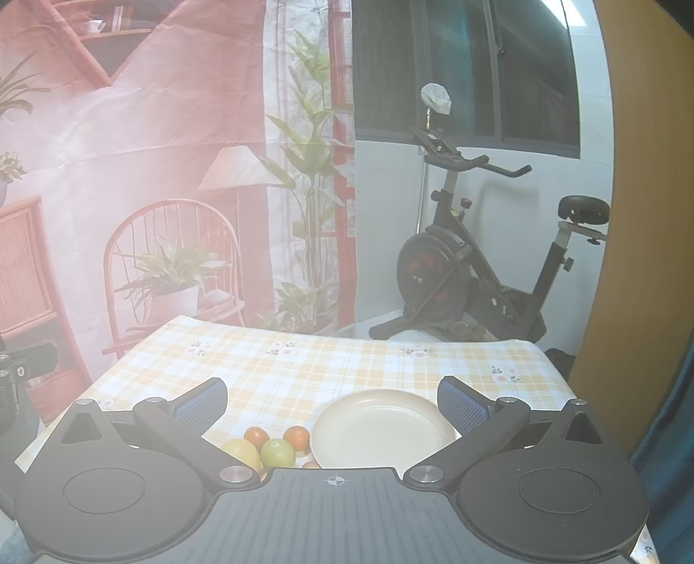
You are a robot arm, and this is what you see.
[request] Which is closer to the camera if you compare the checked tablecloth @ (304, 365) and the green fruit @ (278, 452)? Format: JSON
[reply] {"estimate": "green fruit"}
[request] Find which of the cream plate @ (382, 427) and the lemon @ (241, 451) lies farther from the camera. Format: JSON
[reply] {"estimate": "cream plate"}
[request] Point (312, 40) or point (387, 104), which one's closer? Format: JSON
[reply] {"estimate": "point (312, 40)"}
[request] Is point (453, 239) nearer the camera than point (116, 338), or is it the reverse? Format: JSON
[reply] {"estimate": "point (116, 338)"}
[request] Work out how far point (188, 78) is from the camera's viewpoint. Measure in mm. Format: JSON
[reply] {"estimate_mm": 625}
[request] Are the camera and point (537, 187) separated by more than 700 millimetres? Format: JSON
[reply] {"estimate": true}
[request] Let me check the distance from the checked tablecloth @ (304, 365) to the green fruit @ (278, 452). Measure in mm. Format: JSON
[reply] {"estimate_mm": 254}
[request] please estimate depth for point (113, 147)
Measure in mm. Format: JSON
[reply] {"estimate_mm": 570}
